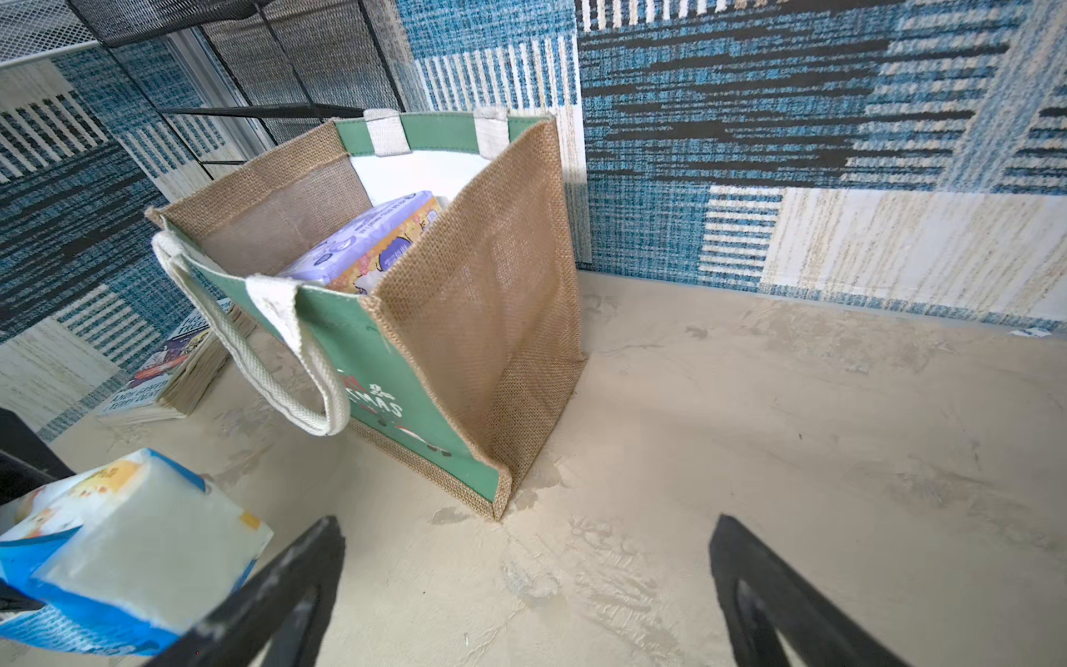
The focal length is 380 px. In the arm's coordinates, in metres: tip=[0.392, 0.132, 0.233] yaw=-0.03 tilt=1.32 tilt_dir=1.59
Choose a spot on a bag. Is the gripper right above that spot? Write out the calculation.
Bag: pixel (446, 359)
Going straight down, the gripper lands: below the picture
Gap right in the picture ≈ -0.060 m
Gap up in the picture ≈ 0.118 m
Picture right, in the arm's axes = (cos(yaw), sin(yaw)) = (cos(-0.03), sin(-0.03)) = (1.000, -0.030)
Picture up, in the arm's axes = (-sin(yaw), cos(yaw)) = (0.030, 1.000)
Move = gap right * picture right + gap up * picture up = -0.060 * (1.000, -0.030) + 0.118 * (0.030, 1.000) = (-0.056, 0.120) m
New position = tip + move = (0.392, 0.132) + (-0.056, 0.120) = (0.336, 0.252) m
Distance to move = sqrt((-0.056)^2 + 0.120^2) = 0.132 m
Lined up (within 0.02 m)? 0.132 >= 0.02, so no
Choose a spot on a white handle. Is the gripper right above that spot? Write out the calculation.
White handle: pixel (272, 293)
Going straight down, the gripper lands: below the picture
Gap right in the picture ≈ -0.120 m
Gap up in the picture ≈ 0.105 m
Picture right, in the arm's axes = (cos(yaw), sin(yaw)) = (cos(-0.03), sin(-0.03)) = (1.000, -0.030)
Picture up, in the arm's axes = (-sin(yaw), cos(yaw)) = (0.030, 1.000)
Move = gap right * picture right + gap up * picture up = -0.120 * (1.000, -0.030) + 0.105 * (0.030, 1.000) = (-0.117, 0.109) m
New position = tip + move = (0.392, 0.132) + (-0.117, 0.109) = (0.275, 0.241) m
Distance to move = sqrt((-0.117)^2 + 0.109^2) = 0.160 m
Lined up (within 0.02 m)? 0.160 >= 0.02, so no
